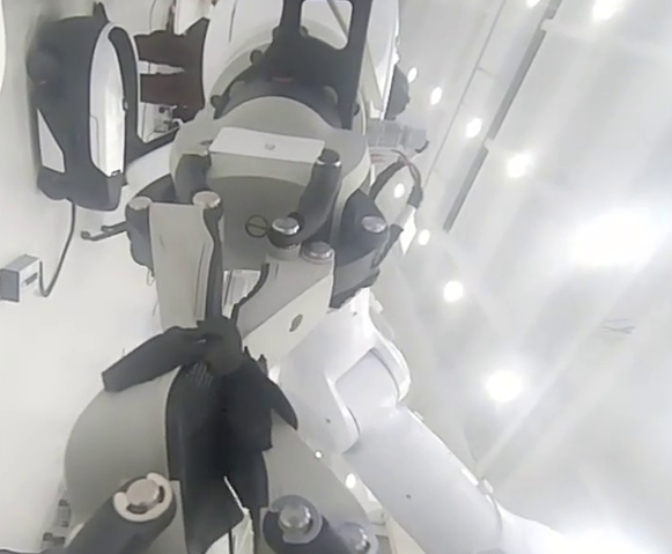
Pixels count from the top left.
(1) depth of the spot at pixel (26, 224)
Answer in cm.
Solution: around 200 cm
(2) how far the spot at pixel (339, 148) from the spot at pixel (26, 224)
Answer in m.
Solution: around 2.21 m
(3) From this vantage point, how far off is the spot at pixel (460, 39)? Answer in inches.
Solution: around 266 in
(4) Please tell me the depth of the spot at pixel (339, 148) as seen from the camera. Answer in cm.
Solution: around 20 cm
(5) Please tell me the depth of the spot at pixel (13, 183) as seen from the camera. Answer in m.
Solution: around 1.85 m
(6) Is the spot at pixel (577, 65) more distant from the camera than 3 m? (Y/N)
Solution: Y
